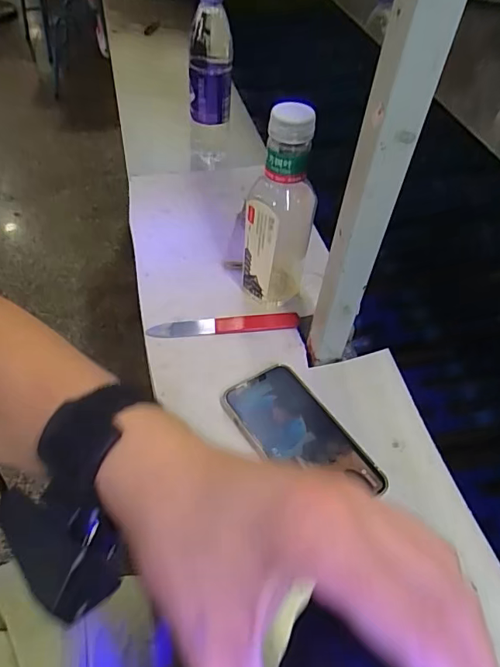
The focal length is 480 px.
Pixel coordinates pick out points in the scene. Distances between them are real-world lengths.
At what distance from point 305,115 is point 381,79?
0.114 meters

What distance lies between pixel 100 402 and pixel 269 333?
0.329 m

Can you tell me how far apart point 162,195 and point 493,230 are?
0.504m

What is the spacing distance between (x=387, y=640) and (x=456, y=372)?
0.524 m

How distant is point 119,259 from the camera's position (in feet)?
5.535

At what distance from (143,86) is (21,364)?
3.644 ft

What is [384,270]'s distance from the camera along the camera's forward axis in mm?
759

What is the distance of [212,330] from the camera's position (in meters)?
0.533

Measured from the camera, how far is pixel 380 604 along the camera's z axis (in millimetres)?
132

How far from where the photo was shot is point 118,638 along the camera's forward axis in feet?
1.368

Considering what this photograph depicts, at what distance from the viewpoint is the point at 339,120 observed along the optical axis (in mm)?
1004

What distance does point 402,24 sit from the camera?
29.8 cm

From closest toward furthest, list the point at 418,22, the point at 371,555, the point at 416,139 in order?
the point at 371,555
the point at 418,22
the point at 416,139

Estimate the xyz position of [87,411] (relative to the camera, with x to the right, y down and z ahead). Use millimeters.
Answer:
(-73, 36, 210)

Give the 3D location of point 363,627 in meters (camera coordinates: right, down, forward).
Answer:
(0.033, 0.086, 0.133)

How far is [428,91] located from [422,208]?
543 mm

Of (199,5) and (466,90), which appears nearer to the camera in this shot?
(466,90)

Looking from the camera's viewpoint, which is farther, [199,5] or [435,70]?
[199,5]

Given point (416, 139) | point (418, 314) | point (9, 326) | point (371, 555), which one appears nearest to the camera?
point (371, 555)

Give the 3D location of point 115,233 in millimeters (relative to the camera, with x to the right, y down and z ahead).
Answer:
(-529, -383, 1898)

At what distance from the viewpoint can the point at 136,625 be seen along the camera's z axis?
0.431 metres

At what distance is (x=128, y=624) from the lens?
427 millimetres
